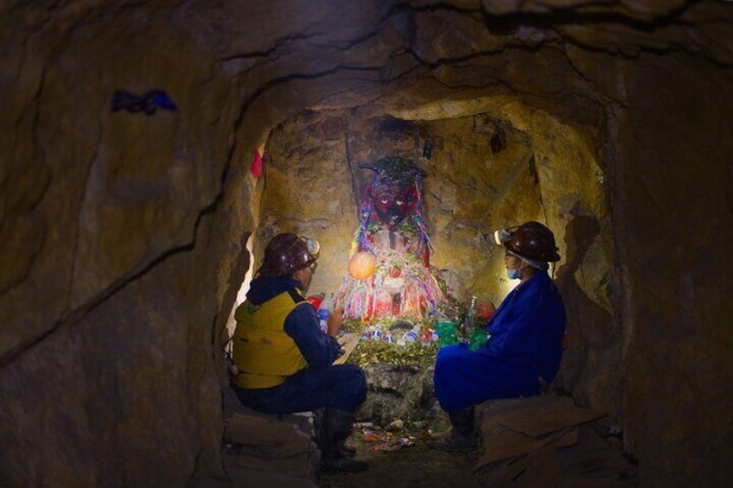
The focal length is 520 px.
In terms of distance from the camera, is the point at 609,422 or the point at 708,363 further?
the point at 609,422

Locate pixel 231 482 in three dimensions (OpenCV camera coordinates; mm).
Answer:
(-928, 1636, 3559)

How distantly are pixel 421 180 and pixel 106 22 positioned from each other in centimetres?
585

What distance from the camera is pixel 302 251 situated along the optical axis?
4410 millimetres

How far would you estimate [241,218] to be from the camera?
426 cm

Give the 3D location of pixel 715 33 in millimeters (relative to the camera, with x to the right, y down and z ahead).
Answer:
(1790, -1082, 2662)

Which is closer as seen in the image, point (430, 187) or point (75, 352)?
point (75, 352)

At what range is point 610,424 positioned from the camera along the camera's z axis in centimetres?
404

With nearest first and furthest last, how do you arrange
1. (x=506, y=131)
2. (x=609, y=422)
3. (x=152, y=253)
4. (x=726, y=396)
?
(x=152, y=253) < (x=726, y=396) < (x=609, y=422) < (x=506, y=131)

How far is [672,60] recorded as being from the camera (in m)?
3.23

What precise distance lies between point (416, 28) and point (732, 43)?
5.73 ft

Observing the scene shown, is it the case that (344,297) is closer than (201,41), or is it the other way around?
(201,41)

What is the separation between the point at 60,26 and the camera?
2.16 m

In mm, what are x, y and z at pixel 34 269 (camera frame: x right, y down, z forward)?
(-1516, 118, 2367)

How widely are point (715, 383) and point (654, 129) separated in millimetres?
1721

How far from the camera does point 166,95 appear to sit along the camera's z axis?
9.00 feet

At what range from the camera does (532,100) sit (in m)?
4.11

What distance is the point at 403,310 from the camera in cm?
743

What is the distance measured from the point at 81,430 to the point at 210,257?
1265 mm

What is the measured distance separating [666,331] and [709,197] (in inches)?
36.5

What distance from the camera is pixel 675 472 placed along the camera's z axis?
3.51 m

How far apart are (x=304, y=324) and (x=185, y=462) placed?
4.15ft

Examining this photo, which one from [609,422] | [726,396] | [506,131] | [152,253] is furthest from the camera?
[506,131]
